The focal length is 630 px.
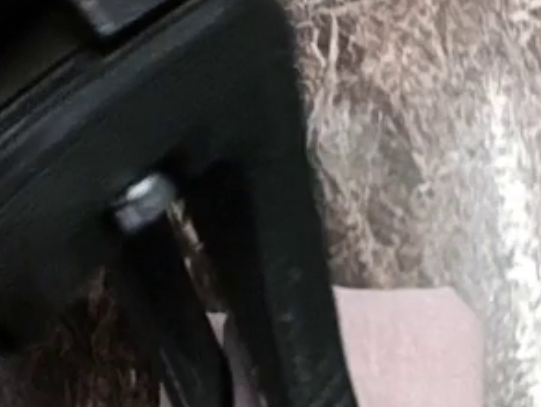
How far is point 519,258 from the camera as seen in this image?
0.121m

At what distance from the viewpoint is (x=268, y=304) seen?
6.4 centimetres

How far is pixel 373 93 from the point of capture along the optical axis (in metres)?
0.135

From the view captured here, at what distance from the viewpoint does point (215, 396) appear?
4.01 inches

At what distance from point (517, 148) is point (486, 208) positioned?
0.61 inches

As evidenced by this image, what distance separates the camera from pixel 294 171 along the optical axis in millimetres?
62

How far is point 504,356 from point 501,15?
3.08 inches

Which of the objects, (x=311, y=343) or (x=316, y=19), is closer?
(x=311, y=343)

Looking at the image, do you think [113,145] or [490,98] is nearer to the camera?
[113,145]

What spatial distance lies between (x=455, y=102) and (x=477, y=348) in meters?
0.053

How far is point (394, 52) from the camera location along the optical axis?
137mm

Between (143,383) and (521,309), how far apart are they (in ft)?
0.254

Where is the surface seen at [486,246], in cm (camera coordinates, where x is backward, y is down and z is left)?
(-12.2, 0.8, -4.3)

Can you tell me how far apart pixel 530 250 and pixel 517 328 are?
0.016 metres

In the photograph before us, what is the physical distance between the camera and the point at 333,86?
0.136 metres

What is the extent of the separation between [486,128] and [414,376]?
55mm

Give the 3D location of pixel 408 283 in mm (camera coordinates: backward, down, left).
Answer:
(-122, 16, -27)

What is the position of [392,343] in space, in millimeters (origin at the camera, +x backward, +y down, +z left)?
(-116, 26, -23)

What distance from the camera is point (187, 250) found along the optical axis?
0.115 meters

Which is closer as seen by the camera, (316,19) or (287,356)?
(287,356)

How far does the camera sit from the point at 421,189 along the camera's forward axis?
0.127 m
